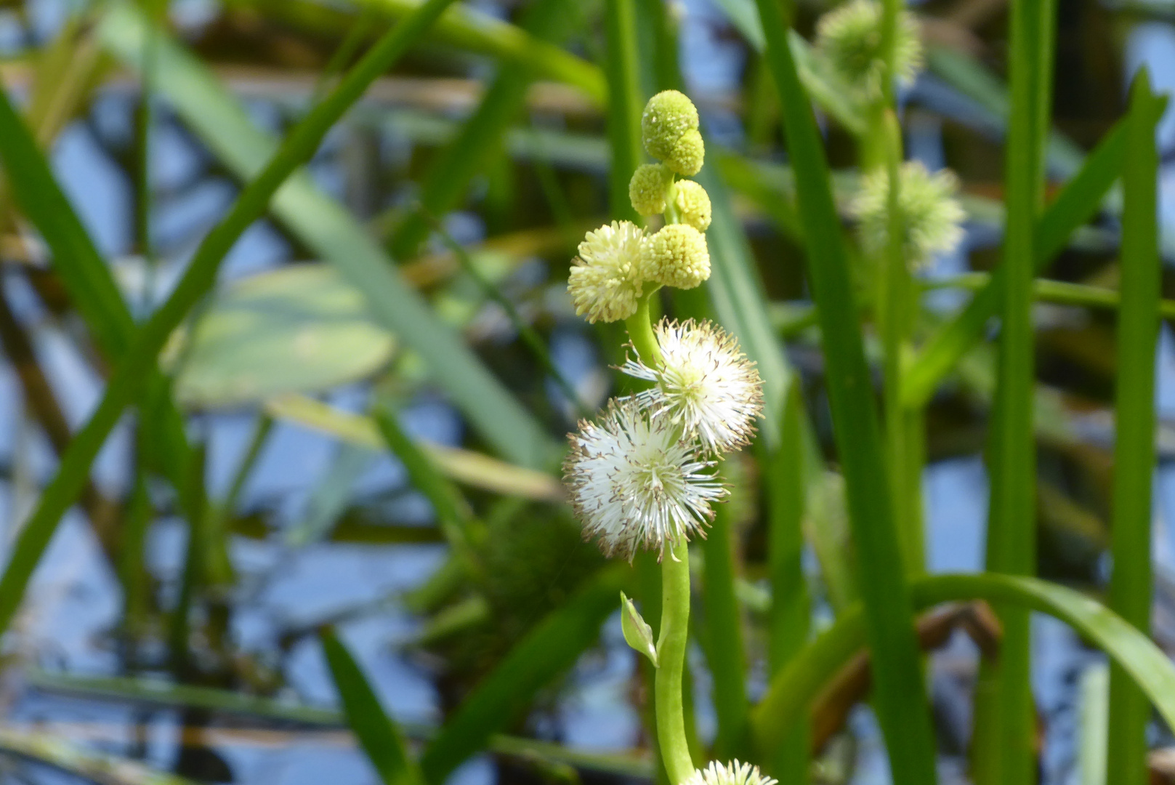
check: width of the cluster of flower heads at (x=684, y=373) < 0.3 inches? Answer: no
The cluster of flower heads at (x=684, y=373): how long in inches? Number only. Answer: 2.1
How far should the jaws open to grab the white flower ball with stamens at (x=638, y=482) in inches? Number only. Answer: 0.8
